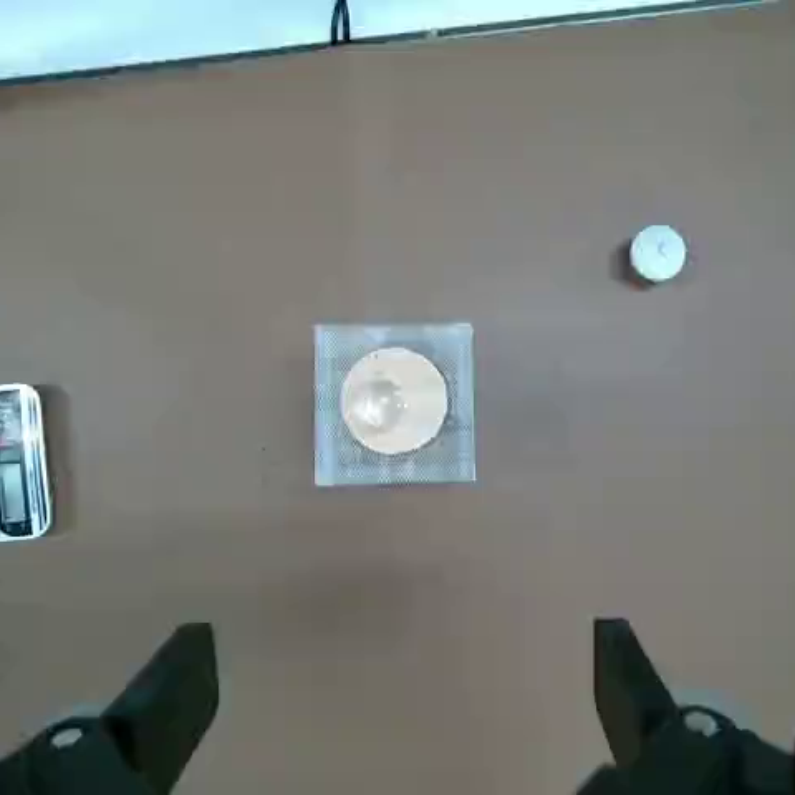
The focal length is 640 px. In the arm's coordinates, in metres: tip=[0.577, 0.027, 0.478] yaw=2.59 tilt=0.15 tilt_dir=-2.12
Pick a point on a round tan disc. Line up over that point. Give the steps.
Round tan disc: at (395, 393)
Spot straight below the gripper: (437, 483)
Offset right in the image ~ -0.032 m
Offset up in the image ~ 0.071 m
Image right, in the arm's axes = (cos(yaw), sin(yaw)) = (cos(2.59), sin(2.59)) = (-0.852, 0.524)
Image up, in the arm's axes = (-sin(yaw), cos(yaw)) = (-0.524, -0.852)
Move = offset right * image right + offset up * image up = -0.032 * (-0.852, 0.524) + 0.071 * (-0.524, -0.852) = (-0.010, -0.077) m
New position = tip + move = (0.577, 0.027) + (-0.010, -0.077) = (0.567, -0.050) m
Distance to move = sqrt((-0.010)**2 + (-0.077)**2) = 0.078 m
Lined up already (within 0.02 m)? 0.078 >= 0.02, so no
